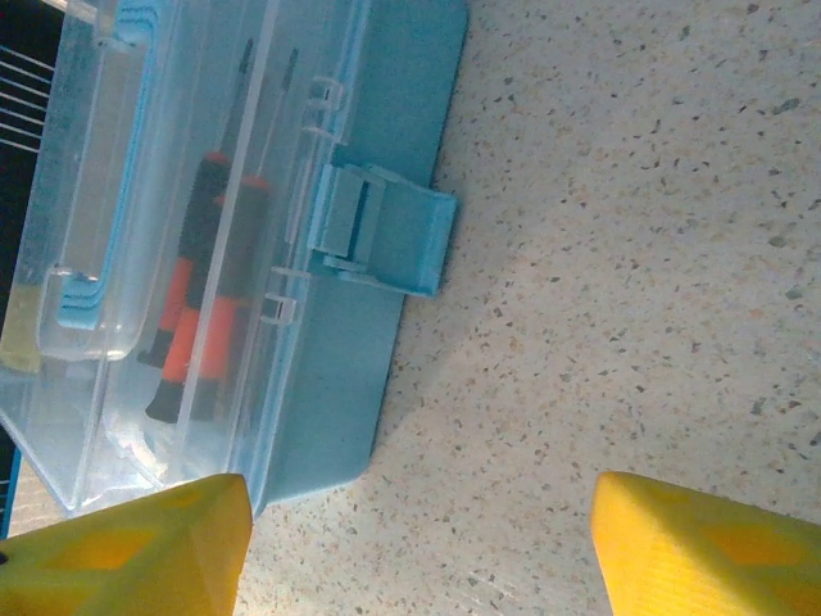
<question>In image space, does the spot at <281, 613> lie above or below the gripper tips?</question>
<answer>below</answer>
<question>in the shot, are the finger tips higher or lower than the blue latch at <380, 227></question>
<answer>lower</answer>
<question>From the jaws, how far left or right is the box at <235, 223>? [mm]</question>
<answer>64 to the left</answer>
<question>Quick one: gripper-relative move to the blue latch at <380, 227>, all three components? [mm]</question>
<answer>15 to the left / 12 up / 135 forward</answer>
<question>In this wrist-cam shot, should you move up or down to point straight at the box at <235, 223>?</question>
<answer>up</answer>
